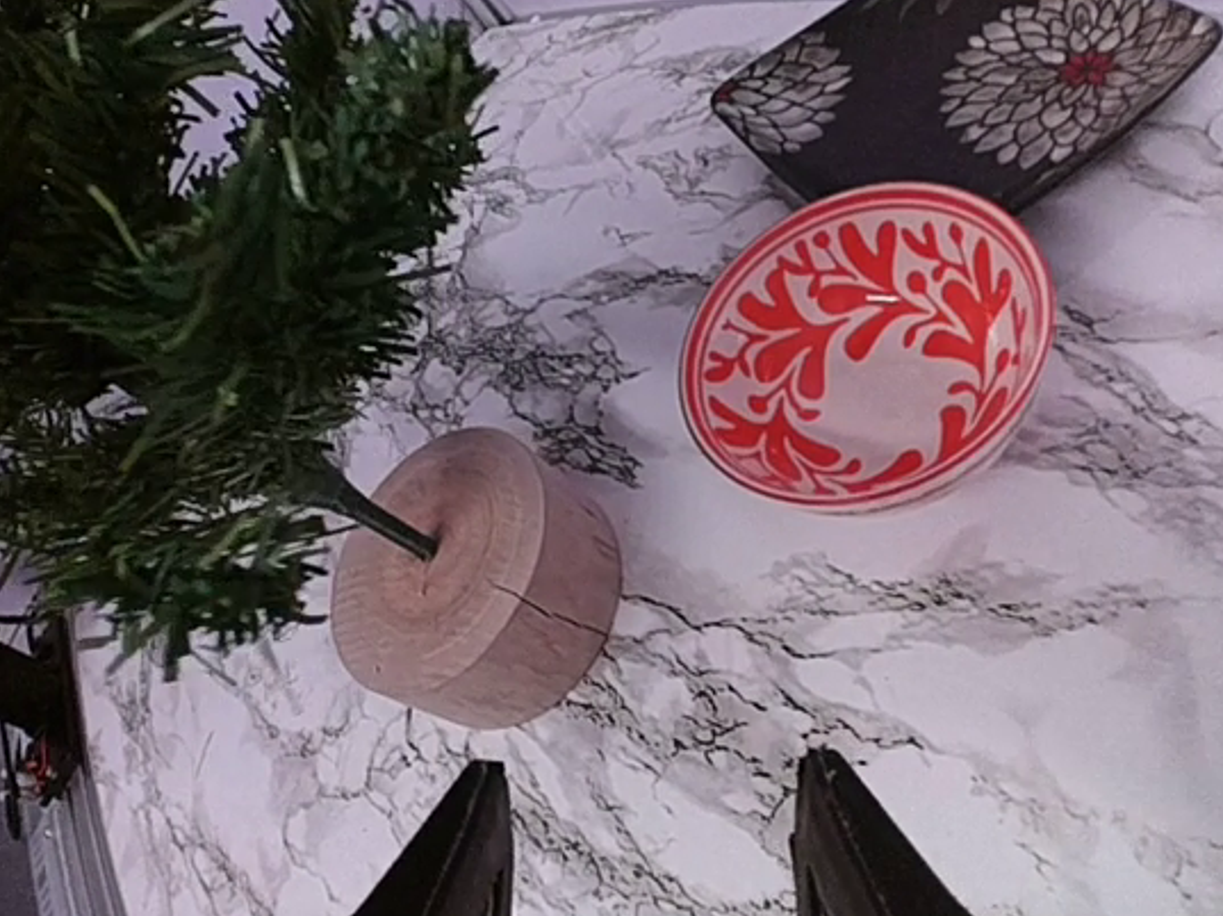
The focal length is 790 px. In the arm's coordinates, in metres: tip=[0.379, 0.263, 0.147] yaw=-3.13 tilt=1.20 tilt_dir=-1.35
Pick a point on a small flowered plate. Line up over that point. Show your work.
Small flowered plate: pixel (987, 71)
Where the gripper would land: (886, 858)
Gap right in the picture ≈ 0.119 m
Gap up in the picture ≈ 0.302 m
Picture right, in the arm's axes = (cos(yaw), sin(yaw)) = (cos(-3.13), sin(-3.13)) = (-1.000, -0.012)
Picture up, in the arm's axes = (-sin(yaw), cos(yaw)) = (0.012, -1.000)
Move = gap right * picture right + gap up * picture up = 0.119 * (-1.000, -0.012) + 0.302 * (0.012, -1.000) = (-0.115, -0.303) m
Target = tip + move = (0.379, 0.263) + (-0.115, -0.303) = (0.264, -0.040) m
Distance to move = sqrt((-0.115)^2 + (-0.303)^2) = 0.324 m
Already lined up (within 0.02 m)? 0.324 >= 0.02, so no
